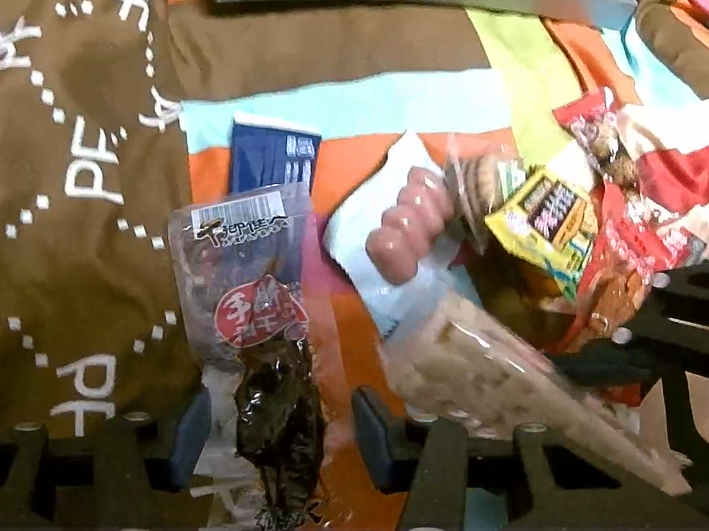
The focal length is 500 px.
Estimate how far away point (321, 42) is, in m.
0.281
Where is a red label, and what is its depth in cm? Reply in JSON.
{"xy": [260, 314], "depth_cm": 16.3}
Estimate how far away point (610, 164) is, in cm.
27.8
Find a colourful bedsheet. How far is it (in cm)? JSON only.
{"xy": [343, 52], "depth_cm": 27.9}
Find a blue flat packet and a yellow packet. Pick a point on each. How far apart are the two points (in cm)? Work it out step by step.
Blue flat packet: at (273, 152), depth ≈ 23.7 cm
Yellow packet: at (543, 219), depth ≈ 22.1 cm
Gap across the image ≈ 13.6 cm
Depth gap = 23.7 - 22.1 = 1.6 cm
Distance = √(gap across the image² + depth gap²) = √(13.6² + 1.6²) = 13.7 cm
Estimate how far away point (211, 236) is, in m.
0.174
